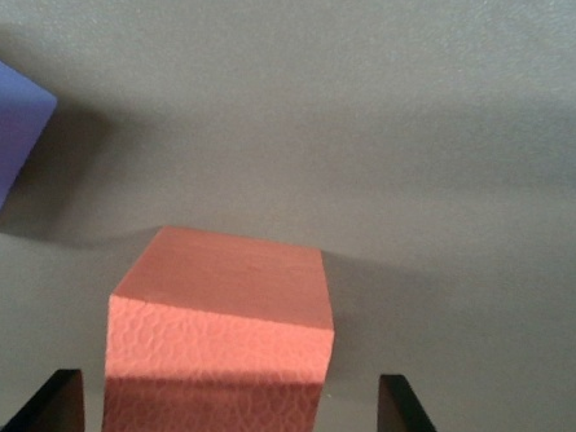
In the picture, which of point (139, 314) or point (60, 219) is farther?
point (60, 219)

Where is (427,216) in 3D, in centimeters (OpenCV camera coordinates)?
(5.1, 0.0, 18.7)

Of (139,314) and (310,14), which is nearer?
(139,314)

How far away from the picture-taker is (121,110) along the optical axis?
174 millimetres

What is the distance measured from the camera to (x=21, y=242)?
186mm

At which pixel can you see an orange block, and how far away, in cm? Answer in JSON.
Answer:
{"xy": [219, 378], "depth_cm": 13.2}

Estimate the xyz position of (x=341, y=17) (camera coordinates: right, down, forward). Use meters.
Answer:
(0.018, -0.066, 0.167)

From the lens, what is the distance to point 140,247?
188 mm

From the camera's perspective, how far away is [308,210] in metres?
0.185

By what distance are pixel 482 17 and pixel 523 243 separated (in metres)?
0.083

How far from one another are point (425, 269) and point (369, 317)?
28 mm

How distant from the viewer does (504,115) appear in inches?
7.01

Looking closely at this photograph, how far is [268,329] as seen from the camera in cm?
12.8

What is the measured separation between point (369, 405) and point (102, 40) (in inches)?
6.83

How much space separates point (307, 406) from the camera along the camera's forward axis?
0.443 ft

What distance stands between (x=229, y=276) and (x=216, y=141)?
0.052m

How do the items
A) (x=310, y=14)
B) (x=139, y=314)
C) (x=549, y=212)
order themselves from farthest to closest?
(x=549, y=212) → (x=310, y=14) → (x=139, y=314)

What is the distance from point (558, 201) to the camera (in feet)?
0.614
